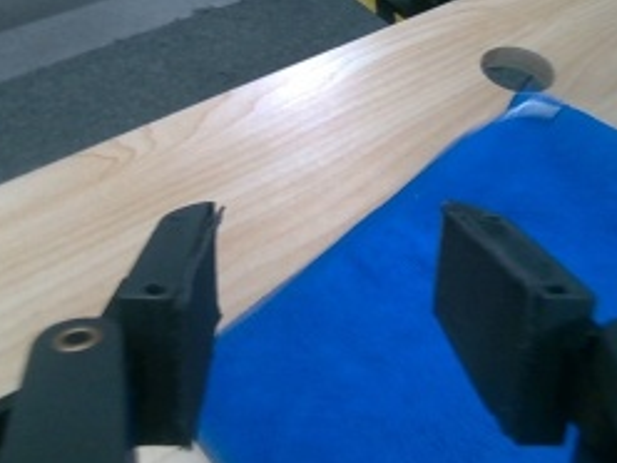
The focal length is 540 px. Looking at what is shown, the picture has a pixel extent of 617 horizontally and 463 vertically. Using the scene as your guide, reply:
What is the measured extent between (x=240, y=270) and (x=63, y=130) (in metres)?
0.999

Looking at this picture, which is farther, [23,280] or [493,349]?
[23,280]

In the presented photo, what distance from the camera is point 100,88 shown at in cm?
118.9

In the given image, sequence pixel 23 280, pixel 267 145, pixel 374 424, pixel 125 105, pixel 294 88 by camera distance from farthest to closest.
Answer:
pixel 125 105 > pixel 294 88 > pixel 267 145 > pixel 23 280 > pixel 374 424

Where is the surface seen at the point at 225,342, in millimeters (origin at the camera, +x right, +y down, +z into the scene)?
(-38, 50, 245)

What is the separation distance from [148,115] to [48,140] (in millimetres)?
212

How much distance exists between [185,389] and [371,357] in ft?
0.575

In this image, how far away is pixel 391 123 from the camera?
0.336 meters

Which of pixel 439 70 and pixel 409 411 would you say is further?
pixel 439 70

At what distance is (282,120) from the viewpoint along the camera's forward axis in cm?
33.2

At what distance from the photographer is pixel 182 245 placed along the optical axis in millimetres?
89

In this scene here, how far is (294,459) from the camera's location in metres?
0.218

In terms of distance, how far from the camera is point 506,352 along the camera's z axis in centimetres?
8.0

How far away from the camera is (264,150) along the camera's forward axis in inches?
12.46

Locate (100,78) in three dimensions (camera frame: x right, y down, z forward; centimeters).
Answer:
(-48.1, -35.5, 120.7)

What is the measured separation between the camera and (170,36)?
1313mm

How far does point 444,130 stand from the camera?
1.095 ft

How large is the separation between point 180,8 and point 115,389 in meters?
1.485

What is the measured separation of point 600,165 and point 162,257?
0.297m

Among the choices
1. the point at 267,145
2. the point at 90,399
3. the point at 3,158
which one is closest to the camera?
the point at 90,399

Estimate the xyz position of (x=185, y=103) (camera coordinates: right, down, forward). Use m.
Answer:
(-0.274, -0.284, 1.173)

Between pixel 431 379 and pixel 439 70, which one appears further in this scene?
pixel 439 70

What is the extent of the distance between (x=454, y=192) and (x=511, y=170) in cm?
3.9
